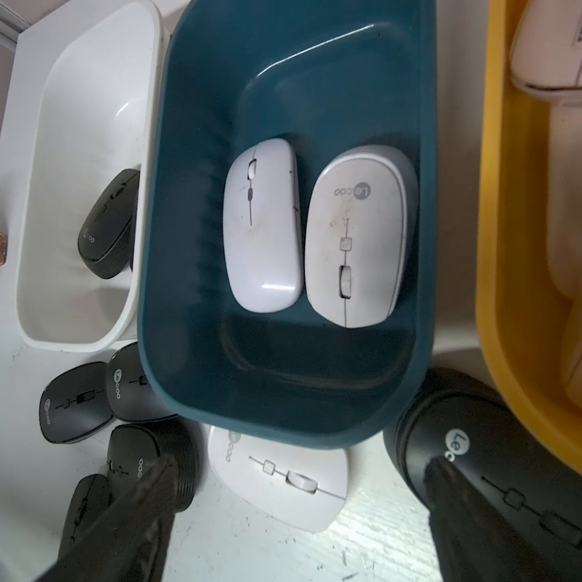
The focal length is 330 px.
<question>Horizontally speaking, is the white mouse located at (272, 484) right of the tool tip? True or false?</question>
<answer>False.</answer>
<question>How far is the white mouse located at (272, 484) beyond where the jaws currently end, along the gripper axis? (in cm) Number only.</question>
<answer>5.5</answer>
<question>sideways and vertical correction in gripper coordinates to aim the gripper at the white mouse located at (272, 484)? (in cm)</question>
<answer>1.7 to the left, then 8.7 down</answer>
